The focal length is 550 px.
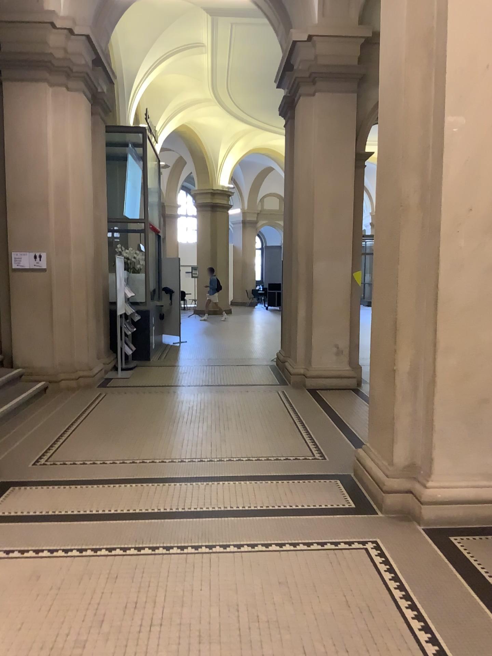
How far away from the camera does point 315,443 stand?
16.0ft

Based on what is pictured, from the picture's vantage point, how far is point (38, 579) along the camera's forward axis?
2.76m

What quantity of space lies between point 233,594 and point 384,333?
1.98 m

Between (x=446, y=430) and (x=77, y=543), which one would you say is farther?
(x=446, y=430)

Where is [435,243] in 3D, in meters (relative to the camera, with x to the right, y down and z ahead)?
(1.18, -0.48, 3.39)

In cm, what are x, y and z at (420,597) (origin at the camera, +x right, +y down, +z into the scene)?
(84, 132, 261)

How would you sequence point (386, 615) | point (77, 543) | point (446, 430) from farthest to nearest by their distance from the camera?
point (446, 430) > point (77, 543) > point (386, 615)

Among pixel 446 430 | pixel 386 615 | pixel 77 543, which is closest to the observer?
pixel 386 615

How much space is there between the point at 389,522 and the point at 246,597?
120 centimetres

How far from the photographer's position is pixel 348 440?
4.84 m

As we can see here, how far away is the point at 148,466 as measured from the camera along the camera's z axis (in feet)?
14.2

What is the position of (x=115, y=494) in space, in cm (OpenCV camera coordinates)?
(-91, 122, 381)

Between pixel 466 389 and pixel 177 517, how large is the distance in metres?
1.98

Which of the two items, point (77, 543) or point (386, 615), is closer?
point (386, 615)

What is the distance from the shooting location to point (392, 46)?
12.0 feet

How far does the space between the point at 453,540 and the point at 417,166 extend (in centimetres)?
228

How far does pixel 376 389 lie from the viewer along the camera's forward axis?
4.01 m

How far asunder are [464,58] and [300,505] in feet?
9.77

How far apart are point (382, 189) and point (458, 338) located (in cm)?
115

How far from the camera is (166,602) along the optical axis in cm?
257

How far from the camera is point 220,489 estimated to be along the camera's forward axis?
390 centimetres

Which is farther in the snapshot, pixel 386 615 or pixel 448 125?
pixel 448 125

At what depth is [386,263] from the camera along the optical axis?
364cm
